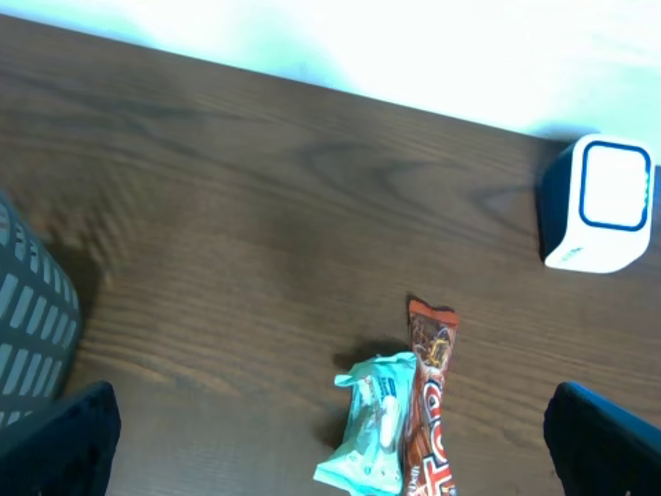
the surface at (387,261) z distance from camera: 46 cm.
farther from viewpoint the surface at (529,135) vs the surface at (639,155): The surface at (529,135).
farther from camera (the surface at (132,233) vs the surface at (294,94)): The surface at (294,94).
